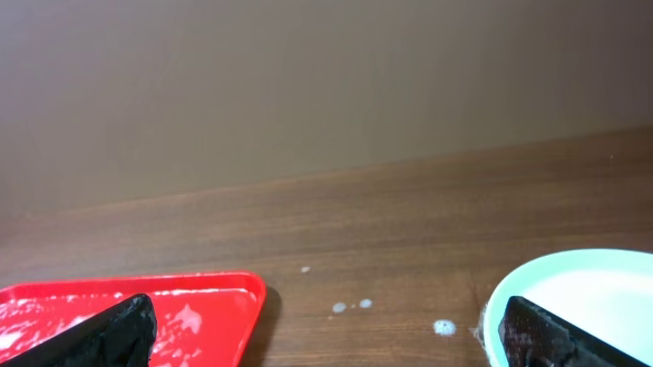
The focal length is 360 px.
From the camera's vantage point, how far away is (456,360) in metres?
0.273

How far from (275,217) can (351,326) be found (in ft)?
0.786

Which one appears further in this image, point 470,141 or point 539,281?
point 470,141

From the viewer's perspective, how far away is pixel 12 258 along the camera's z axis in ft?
1.938

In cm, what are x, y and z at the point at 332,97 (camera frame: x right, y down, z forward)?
(1.0, -13.9, 58.1)

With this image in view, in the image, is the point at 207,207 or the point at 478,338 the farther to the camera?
the point at 207,207

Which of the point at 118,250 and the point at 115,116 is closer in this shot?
the point at 118,250

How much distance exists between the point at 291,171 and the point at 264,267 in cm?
25.0

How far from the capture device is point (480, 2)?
1.629 ft

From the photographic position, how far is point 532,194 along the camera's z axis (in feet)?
1.465

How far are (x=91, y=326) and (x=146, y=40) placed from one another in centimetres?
60.7

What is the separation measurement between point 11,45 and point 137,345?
2.447ft

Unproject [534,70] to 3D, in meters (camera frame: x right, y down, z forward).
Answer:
(0.309, -0.168, 0.530)

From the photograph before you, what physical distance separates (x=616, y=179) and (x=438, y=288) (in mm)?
289

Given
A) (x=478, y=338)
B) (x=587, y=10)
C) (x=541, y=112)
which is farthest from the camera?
(x=541, y=112)

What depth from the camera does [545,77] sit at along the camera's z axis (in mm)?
533

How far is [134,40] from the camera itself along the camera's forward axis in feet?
1.873

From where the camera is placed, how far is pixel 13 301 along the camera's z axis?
46.7 cm

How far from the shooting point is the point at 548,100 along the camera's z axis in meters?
0.548

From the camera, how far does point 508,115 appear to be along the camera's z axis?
0.564 meters

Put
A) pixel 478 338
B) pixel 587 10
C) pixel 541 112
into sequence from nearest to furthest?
pixel 478 338, pixel 587 10, pixel 541 112

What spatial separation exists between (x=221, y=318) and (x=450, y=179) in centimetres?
35.7

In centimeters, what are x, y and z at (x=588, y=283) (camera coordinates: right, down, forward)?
(21.8, 8.3, 29.8)
